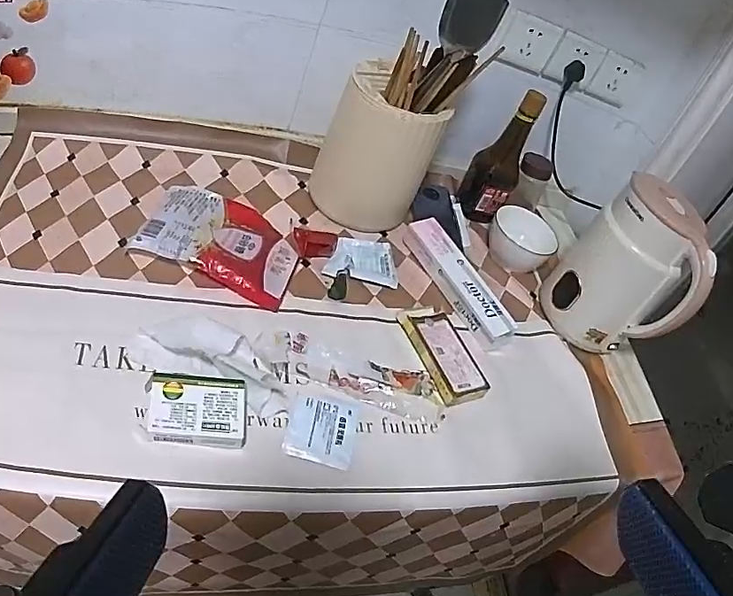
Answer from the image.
Which sits in front relative to the camera, the surface at (485,132) or the surface at (578,292)?
The surface at (578,292)

please estimate depth for the surface at (226,532)
A rough figure will do. Spell it out.
Fifty-one centimetres

Report the depth value at the counter at pixel (51,431). A rough figure will do. Spell it out.
Forty-seven centimetres

